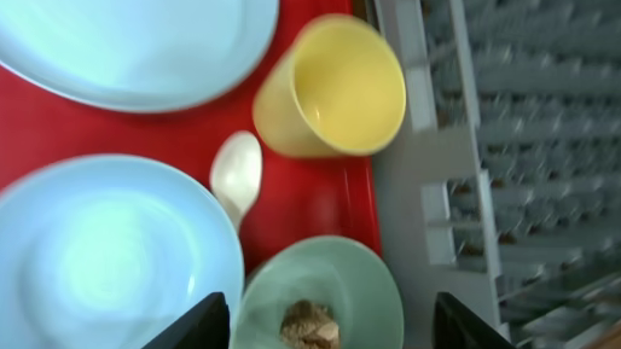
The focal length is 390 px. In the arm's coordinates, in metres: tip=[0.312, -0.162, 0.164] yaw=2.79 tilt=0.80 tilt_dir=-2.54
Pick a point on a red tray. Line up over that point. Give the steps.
Red tray: pixel (17, 129)
Where the gripper would land: (192, 268)
Offset right in the picture ≈ -0.093 m
Offset up in the picture ≈ 0.073 m
Picture right, in the arm's axes = (cos(yaw), sin(yaw)) = (cos(2.79), sin(2.79)) = (-0.939, 0.344)
Picture up, in the arm's axes = (-sin(yaw), cos(yaw)) = (-0.344, -0.939)
Move = offset right × picture right + offset up × picture up = -0.093 × (-0.939, 0.344) + 0.073 × (-0.344, -0.939) = (0.062, -0.101) m
New position = tip + move = (0.312, -0.162) + (0.062, -0.101) = (0.374, -0.263) m
Distance to move = √(0.062² + (-0.101)²) = 0.119 m
Already lined up (within 0.02 m)? 0.119 ≥ 0.02, so no
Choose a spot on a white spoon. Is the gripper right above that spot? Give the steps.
White spoon: pixel (238, 164)
Where the gripper would land: (192, 268)
Offset right in the picture ≈ 0.024 m
Offset up in the picture ≈ 0.064 m
Picture right, in the arm's axes = (cos(yaw), sin(yaw)) = (cos(2.79), sin(2.79)) = (-0.939, 0.344)
Picture up, in the arm's axes = (-sin(yaw), cos(yaw)) = (-0.344, -0.939)
Move = offset right × picture right + offset up × picture up = 0.024 × (-0.939, 0.344) + 0.064 × (-0.344, -0.939) = (-0.045, -0.052) m
New position = tip + move = (0.312, -0.162) + (-0.045, -0.052) = (0.267, -0.214) m
Distance to move = √((-0.045)² + (-0.052)²) = 0.069 m
Lined up (within 0.02 m)? 0.069 ≥ 0.02, so no
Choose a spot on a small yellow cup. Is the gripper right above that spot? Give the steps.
Small yellow cup: pixel (329, 106)
Where the gripper would land: (192, 268)
Offset right in the picture ≈ 0.086 m
Offset up in the picture ≈ 0.112 m
Picture right, in the arm's axes = (cos(yaw), sin(yaw)) = (cos(2.79), sin(2.79)) = (-0.939, 0.344)
Picture up, in the arm's axes = (-sin(yaw), cos(yaw)) = (-0.344, -0.939)
Move = offset right × picture right + offset up × picture up = 0.086 × (-0.939, 0.344) + 0.112 × (-0.344, -0.939) = (-0.119, -0.076) m
New position = tip + move = (0.312, -0.162) + (-0.119, -0.076) = (0.193, -0.238) m
Distance to move = √((-0.119)² + (-0.076)²) = 0.141 m
Lined up (within 0.02 m)? 0.141 ≥ 0.02, so no
